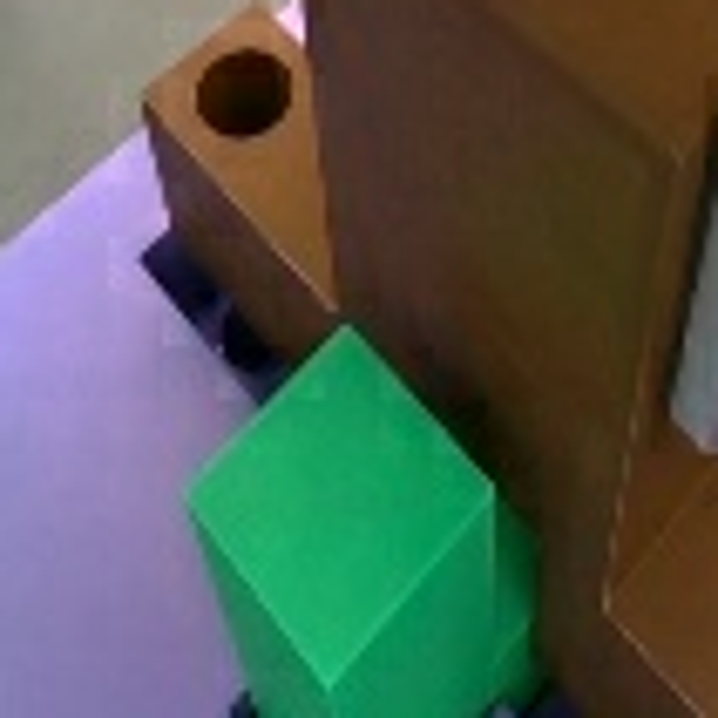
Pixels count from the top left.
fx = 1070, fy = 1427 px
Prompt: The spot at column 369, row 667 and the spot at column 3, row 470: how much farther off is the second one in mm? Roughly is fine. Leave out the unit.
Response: 77

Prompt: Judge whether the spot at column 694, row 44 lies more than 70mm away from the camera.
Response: yes

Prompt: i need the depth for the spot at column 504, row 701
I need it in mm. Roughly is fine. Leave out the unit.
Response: 185

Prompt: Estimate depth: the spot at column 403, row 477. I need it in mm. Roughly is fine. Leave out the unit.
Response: 142

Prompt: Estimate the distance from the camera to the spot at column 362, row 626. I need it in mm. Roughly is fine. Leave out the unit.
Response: 134

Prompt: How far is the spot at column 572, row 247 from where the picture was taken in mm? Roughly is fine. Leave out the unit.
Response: 129

